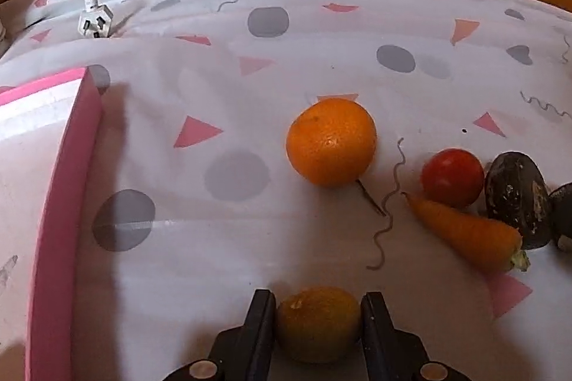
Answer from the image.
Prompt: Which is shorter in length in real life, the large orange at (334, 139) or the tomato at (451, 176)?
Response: tomato

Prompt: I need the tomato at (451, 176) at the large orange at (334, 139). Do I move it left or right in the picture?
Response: left

